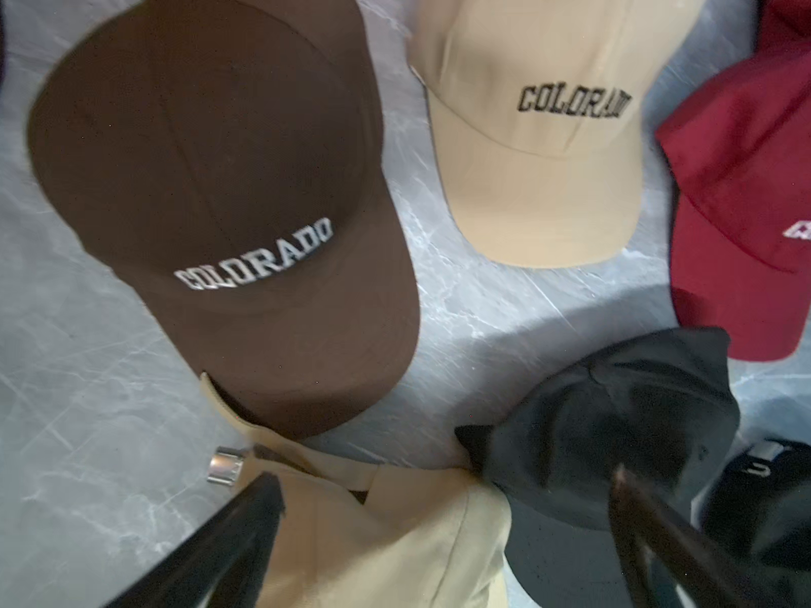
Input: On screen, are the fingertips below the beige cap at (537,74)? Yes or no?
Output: Yes.
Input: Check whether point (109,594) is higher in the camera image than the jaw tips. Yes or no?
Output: No.
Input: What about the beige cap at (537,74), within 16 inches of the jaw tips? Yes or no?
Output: Yes.
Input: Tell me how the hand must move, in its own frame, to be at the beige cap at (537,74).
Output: 2.1 inches right, then 4.3 inches up, then 6.9 inches forward.
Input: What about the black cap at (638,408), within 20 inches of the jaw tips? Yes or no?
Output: Yes.
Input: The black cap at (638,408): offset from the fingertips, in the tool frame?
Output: 4.9 inches right, then 2.9 inches down, then 4.2 inches forward.
